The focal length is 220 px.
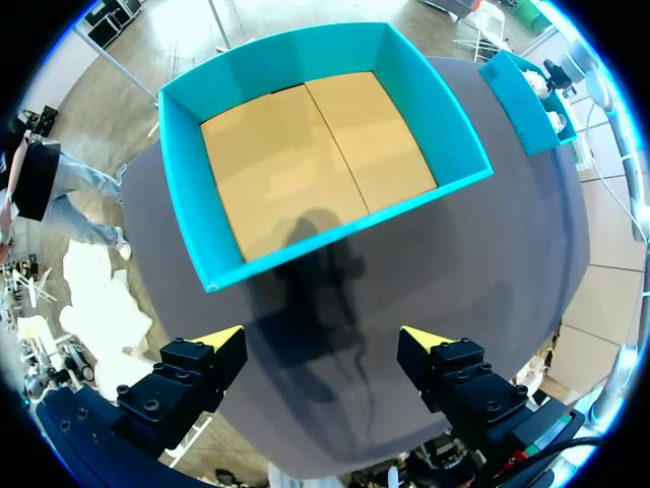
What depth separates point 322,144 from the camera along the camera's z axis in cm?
32.3

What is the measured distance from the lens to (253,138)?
314 mm

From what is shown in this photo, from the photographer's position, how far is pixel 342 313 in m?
0.342

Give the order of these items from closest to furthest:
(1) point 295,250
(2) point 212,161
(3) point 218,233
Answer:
(1) point 295,250
(3) point 218,233
(2) point 212,161

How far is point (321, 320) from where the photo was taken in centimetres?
34.0

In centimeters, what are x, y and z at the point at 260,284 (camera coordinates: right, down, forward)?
(-10.0, 5.6, 33.1)

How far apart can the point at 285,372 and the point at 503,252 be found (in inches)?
20.59

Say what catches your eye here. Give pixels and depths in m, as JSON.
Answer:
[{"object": "bare cardboard floor", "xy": [314, 151], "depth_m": 0.323}]

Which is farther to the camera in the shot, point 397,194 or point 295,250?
point 397,194

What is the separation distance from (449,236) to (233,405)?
1.818 feet

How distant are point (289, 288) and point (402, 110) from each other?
0.376 meters

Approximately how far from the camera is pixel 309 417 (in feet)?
1.147

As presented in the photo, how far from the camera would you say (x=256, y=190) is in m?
0.320

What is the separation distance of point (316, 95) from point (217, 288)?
35.2 cm

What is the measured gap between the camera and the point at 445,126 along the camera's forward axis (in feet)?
0.798

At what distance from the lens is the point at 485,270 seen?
14.11 inches

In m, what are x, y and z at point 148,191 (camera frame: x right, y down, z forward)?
(-0.342, -0.112, 0.307)

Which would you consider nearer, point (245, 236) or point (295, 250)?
point (295, 250)
